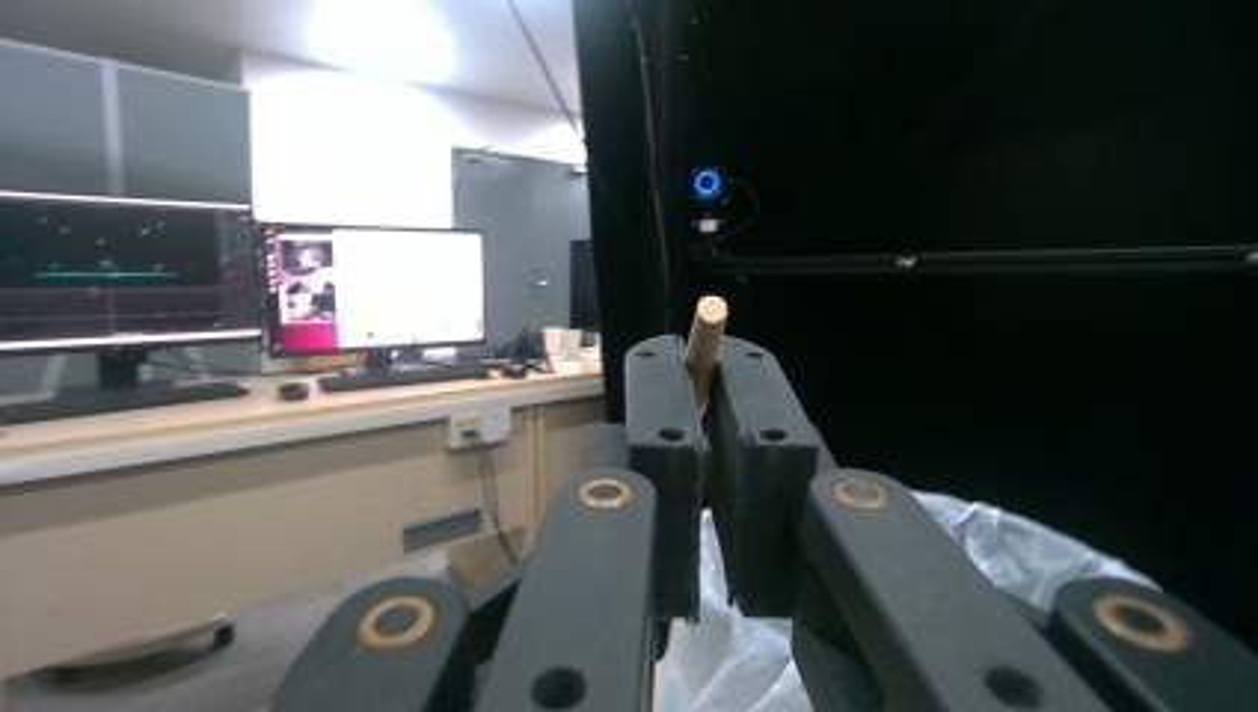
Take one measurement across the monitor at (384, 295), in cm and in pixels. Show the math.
True size ≈ 58.4 cm
Edges: (268, 295), (482, 295)
Size in the image = 482 - 268 = 214 px
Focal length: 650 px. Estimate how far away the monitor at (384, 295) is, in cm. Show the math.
Distance = focal length · true size / size in the image = 650 · 58.4 / 214 = 177.4 cm
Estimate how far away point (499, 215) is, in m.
4.696
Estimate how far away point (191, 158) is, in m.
1.948
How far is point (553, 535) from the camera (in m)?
0.065
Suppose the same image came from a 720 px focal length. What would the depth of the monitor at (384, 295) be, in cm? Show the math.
Distance = focal length · true size / size in the image = 720 · 58.4 / 214 = 196.5 cm
